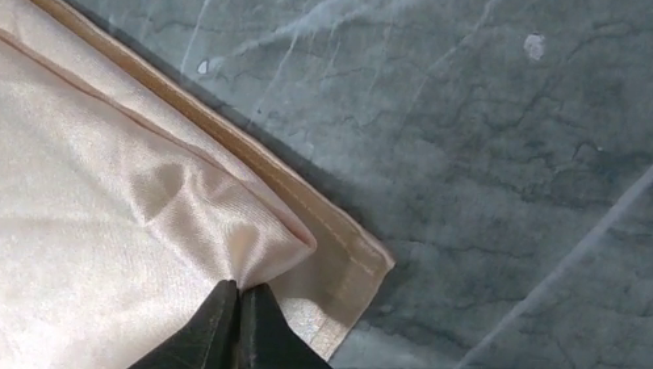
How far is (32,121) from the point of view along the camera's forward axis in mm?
172

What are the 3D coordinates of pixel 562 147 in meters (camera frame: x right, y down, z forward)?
(0.049, -0.007, 0.125)

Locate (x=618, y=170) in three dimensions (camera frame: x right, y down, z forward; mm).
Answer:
(59, -3, 123)

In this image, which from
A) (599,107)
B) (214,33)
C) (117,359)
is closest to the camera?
(599,107)

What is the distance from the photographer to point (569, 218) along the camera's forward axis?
0.128 m

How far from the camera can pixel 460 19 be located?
126 millimetres

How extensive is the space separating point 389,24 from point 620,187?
0.059 m

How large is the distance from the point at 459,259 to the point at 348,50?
56mm

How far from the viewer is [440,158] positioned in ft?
0.441

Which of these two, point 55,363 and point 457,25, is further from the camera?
point 55,363

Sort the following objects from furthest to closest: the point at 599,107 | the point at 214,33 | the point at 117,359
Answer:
the point at 117,359, the point at 214,33, the point at 599,107

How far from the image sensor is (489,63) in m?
0.126

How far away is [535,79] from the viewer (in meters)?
0.124

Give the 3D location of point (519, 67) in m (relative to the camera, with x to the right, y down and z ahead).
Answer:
(0.039, -0.024, 0.125)

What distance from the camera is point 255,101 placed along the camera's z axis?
0.483ft

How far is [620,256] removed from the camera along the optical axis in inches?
4.99

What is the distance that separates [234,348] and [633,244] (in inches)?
3.37

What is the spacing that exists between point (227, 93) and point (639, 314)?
10.9 cm

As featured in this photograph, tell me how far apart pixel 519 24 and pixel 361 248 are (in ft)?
0.203

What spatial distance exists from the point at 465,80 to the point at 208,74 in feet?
0.213

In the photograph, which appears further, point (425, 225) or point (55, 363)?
point (55, 363)

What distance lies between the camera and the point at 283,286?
155 mm

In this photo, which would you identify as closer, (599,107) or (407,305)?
(599,107)
